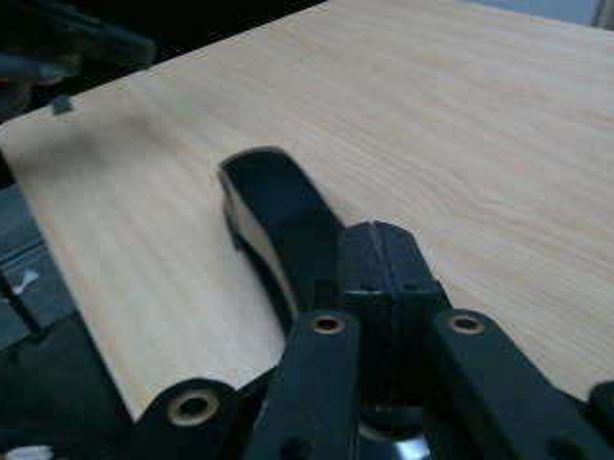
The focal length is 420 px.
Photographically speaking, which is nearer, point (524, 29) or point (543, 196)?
point (543, 196)

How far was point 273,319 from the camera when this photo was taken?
9.52 inches

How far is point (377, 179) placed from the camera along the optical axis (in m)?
0.32

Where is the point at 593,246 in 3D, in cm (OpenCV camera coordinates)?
(17.7, 1.0, 24.3)

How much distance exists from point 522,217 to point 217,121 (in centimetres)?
29.3

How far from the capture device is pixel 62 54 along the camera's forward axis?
33.2 centimetres

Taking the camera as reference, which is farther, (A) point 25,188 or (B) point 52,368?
(A) point 25,188

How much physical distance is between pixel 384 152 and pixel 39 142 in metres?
0.35

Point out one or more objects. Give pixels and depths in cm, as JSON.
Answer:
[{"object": "stapler", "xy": [279, 213], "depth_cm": 21.7}]

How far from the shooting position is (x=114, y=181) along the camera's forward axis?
36.9cm

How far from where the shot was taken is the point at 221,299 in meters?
0.26

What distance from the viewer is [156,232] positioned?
311mm

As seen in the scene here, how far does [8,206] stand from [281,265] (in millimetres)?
1558

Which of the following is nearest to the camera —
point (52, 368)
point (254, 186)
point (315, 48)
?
point (254, 186)

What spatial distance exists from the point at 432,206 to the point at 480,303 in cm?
8.6

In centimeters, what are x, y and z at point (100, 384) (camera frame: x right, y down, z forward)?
(-15.2, 11.5, 31.9)

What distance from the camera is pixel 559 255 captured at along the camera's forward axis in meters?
0.24

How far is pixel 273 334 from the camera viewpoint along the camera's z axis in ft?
0.77
